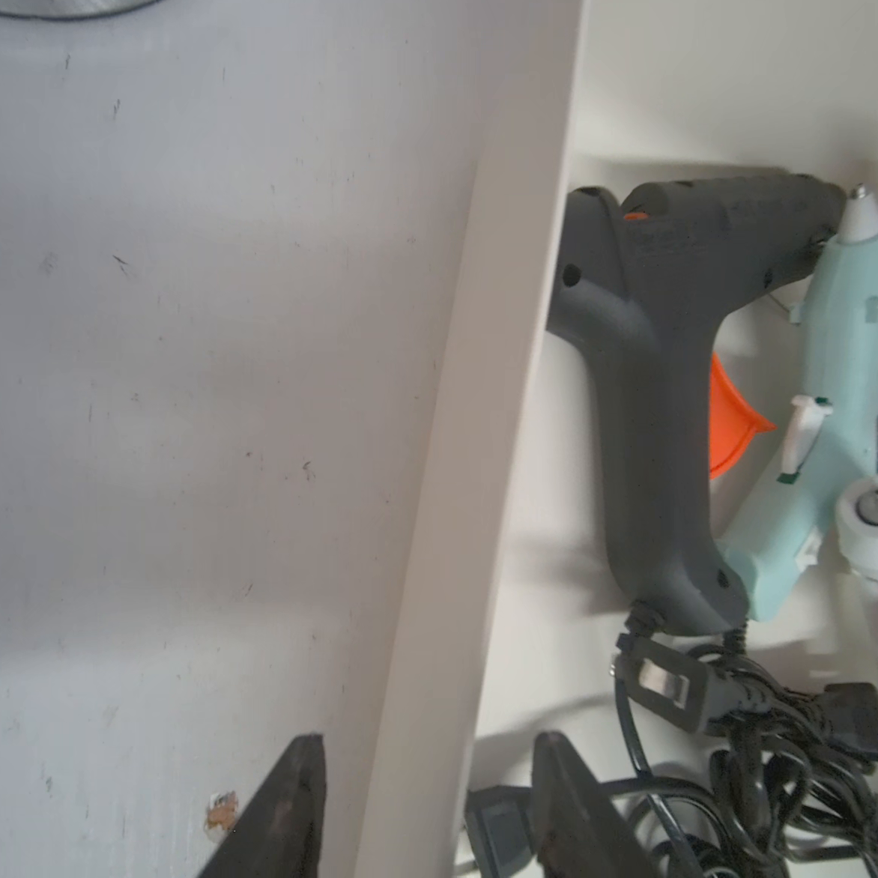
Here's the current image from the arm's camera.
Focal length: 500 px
the pale blue gun at (843, 442) sideways distance from gripper:
Right 0.166 meters
depth reading for the pale blue gun at (843, 442):
0.181 meters
the pale blue gun at (843, 442) above/below tool axis (wrist cam):
Up 0.006 meters
